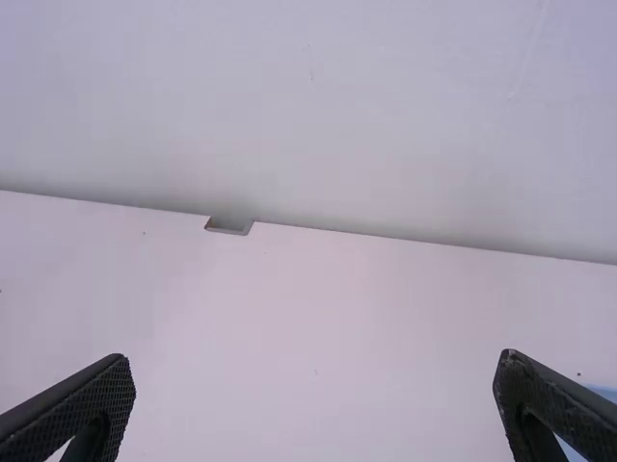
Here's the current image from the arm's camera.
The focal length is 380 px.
Which is the more distant of the surface at column 530, row 320 and the surface at column 98, row 132?
The surface at column 98, row 132.
the depth at the surface at column 591, row 27?
About 333 mm.
Looking at this photo, what's the depth of the surface at column 287, row 225?
About 534 mm.
Is the surface at column 548, row 423 farther from the camera than the surface at column 54, row 327? (Y/N)
N.
